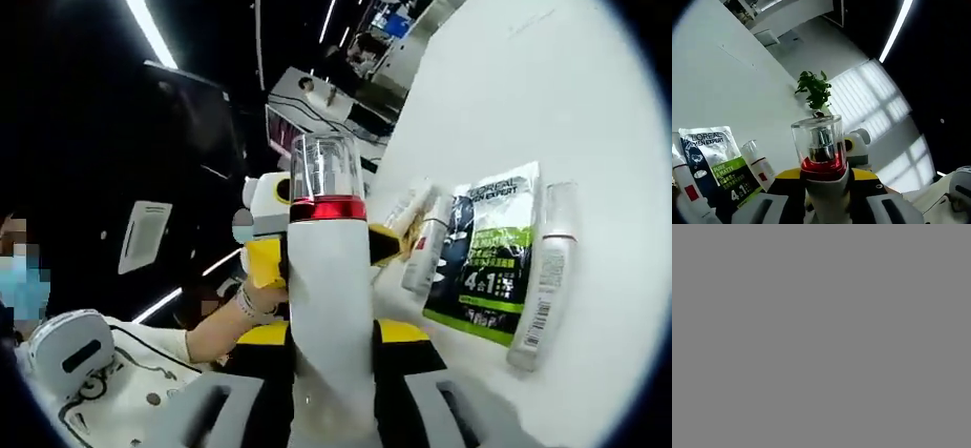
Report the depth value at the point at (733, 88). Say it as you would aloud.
Twenty-four centimetres

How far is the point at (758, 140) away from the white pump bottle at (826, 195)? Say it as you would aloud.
Twenty-two centimetres

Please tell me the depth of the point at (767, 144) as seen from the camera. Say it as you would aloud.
Twenty-six centimetres

